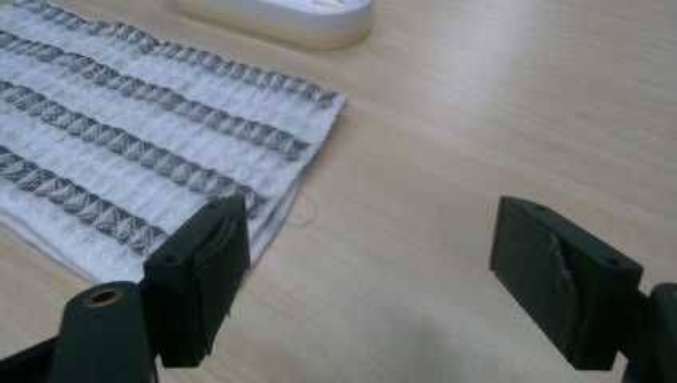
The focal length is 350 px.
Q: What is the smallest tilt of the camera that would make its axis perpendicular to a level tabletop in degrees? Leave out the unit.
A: 35
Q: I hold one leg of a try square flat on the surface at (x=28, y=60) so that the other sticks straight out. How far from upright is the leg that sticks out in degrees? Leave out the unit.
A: 1
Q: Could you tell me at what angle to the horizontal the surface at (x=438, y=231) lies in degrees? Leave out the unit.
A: 0
